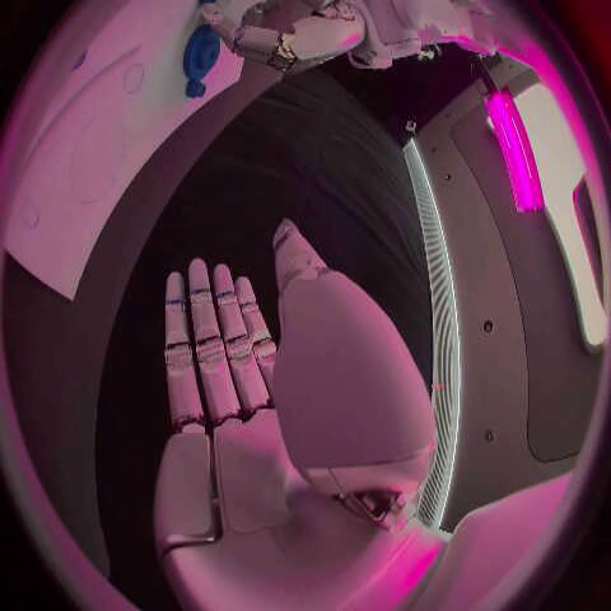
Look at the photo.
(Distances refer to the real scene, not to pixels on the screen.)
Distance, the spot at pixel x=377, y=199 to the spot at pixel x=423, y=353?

107 centimetres.

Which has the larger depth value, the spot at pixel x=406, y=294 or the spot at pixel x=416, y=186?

The spot at pixel x=416, y=186.

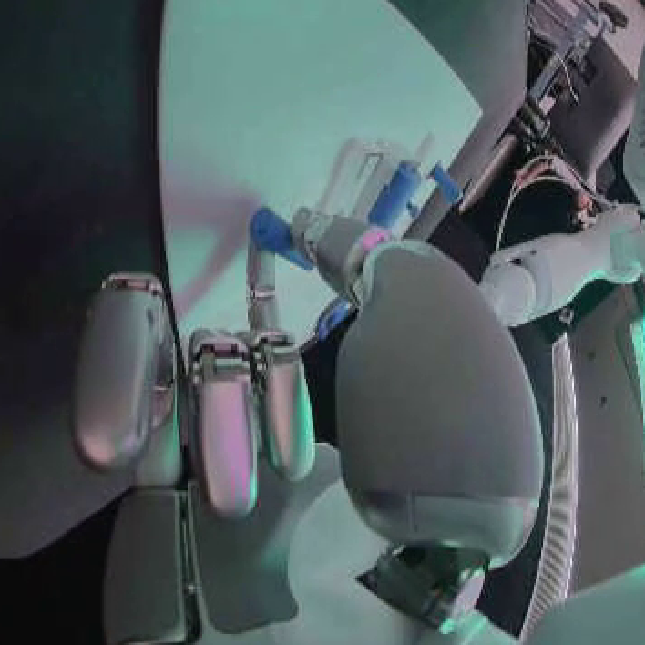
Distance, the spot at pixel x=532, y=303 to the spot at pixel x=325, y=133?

42 centimetres.

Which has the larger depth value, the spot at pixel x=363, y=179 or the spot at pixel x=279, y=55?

The spot at pixel x=363, y=179.

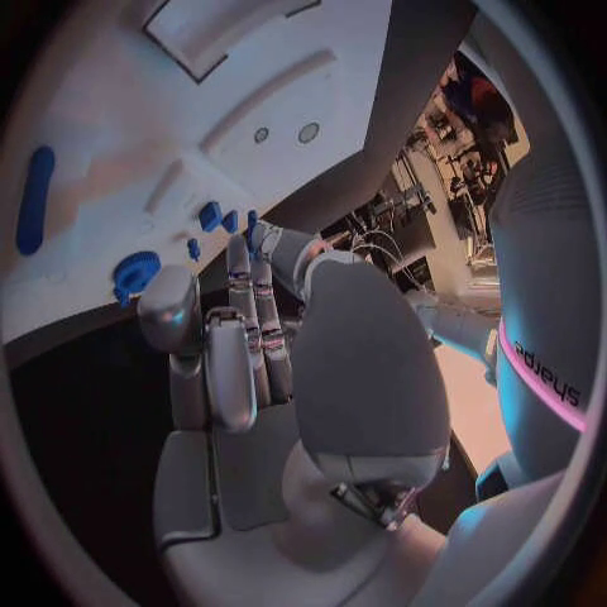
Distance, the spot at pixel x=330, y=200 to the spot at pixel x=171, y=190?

34 centimetres.

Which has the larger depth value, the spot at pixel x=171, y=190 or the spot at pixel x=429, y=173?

The spot at pixel x=429, y=173.

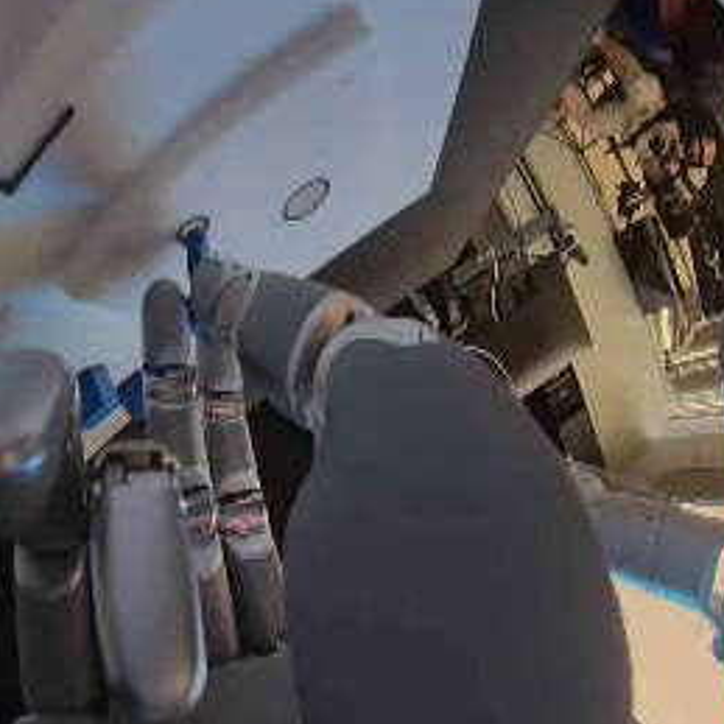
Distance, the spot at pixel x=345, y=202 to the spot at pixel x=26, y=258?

15 centimetres.

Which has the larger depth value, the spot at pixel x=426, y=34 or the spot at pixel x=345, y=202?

The spot at pixel x=345, y=202.

